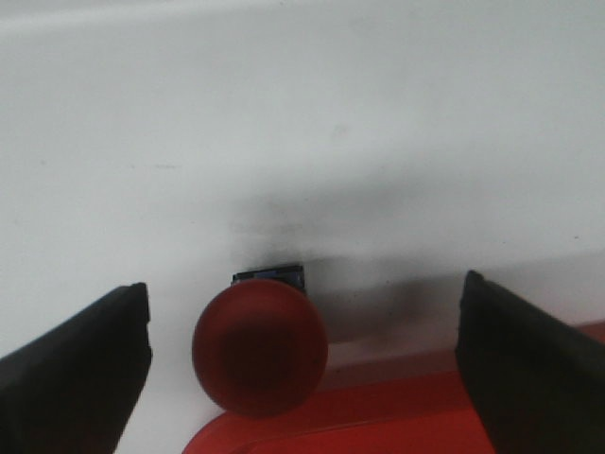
Q: What distance separates the spot at pixel x=445, y=385 from the camera? Report lengths in m. Leave out the unit.
A: 0.173
Q: depth from camera for the spot at pixel x=202, y=144
Report lengths in m. Leave out the unit.
A: 0.215
Q: Does the spot at pixel x=472, y=381 lie beyond 0.2 m of the camera? Yes or no?
A: no
Q: Compute the depth of the spot at pixel x=319, y=235 in camera coordinates. Report lengths in m. Leave out the unit.
A: 0.212
